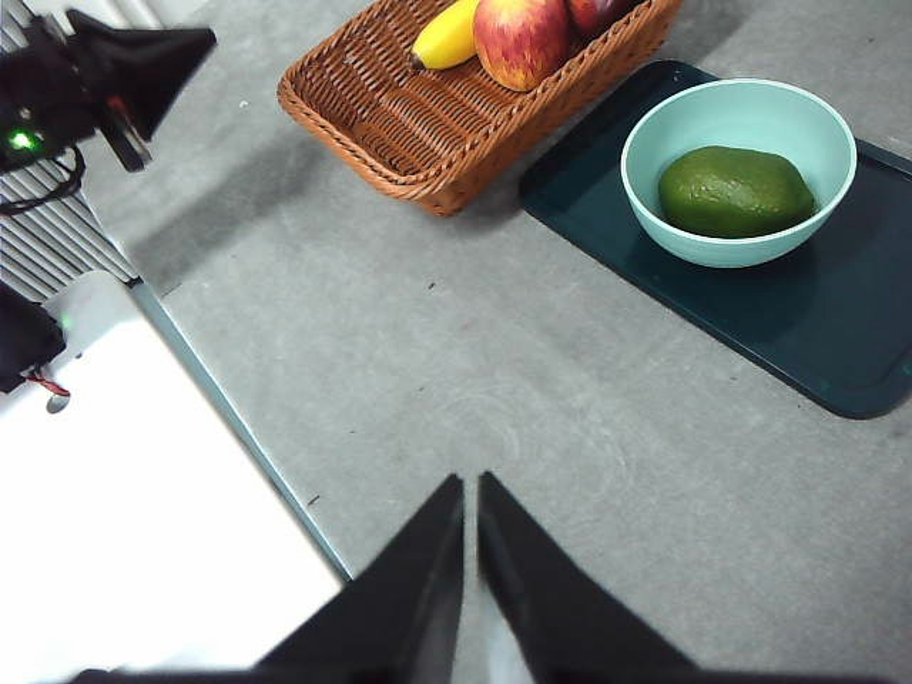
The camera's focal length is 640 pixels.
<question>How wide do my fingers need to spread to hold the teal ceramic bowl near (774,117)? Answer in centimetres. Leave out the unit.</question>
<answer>11.8</answer>
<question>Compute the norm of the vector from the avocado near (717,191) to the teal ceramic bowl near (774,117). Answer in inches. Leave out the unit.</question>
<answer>2.7</answer>
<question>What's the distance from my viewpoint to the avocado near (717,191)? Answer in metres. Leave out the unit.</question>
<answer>0.351</answer>
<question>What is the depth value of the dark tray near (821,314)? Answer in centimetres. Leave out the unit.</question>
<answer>35.7</answer>
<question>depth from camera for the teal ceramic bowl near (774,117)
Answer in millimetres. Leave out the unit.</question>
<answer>376</answer>
